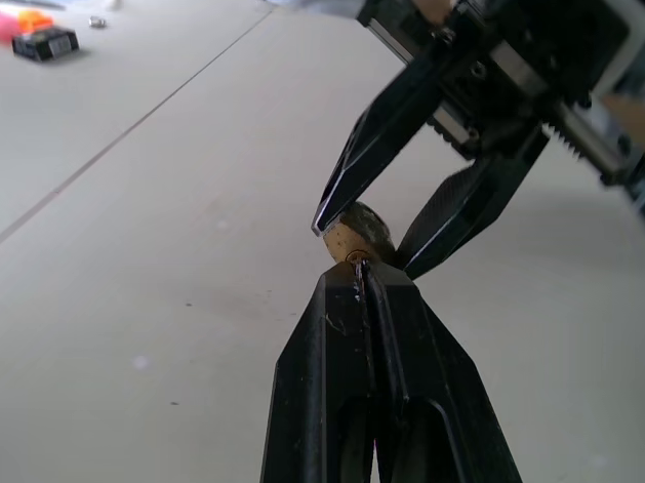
> Is the gap between the camera and the surface at x=70, y=69 smaller than 60 centimetres?
1. Yes
2. No
1.
> In this picture, how far from the camera is the surface at x=459, y=227?
1. 7.7 centimetres
2. 3.1 centimetres
3. 4.9 centimetres
4. 12.2 centimetres
4.
> From where this photo was taken, how far away is the surface at x=412, y=124?
1. 12.5 centimetres
2. 7.9 centimetres
3. 4.9 centimetres
1.
> Has the surface at x=437, y=201 got more than 8 centimetres of space between it and the camera?
1. Yes
2. No
1.
> Taking depth into account, what's the distance between the surface at x=412, y=124 and the surface at x=459, y=227?
1. 5.2 centimetres
2. 2.3 centimetres
3. 3.5 centimetres
3.
